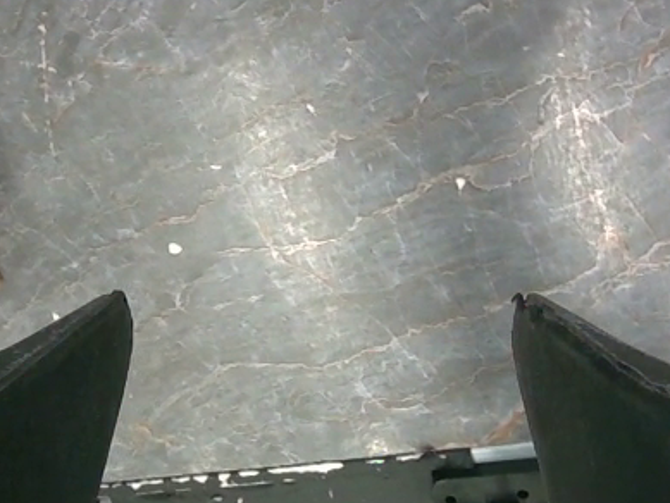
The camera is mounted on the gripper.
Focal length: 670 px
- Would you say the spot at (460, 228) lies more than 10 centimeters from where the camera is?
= yes
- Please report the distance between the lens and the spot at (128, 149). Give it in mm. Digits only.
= 350
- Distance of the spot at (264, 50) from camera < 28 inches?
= yes
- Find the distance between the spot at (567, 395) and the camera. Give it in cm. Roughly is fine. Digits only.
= 12
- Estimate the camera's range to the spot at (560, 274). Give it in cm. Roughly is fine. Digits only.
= 33
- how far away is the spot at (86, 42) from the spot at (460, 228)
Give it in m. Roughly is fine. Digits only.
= 0.21
